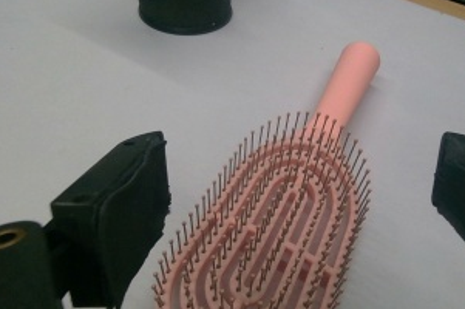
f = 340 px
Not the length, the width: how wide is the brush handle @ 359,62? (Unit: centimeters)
About 2.4 cm, judging by the image.
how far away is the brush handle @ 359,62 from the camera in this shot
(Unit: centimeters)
Maybe 23.2 cm.
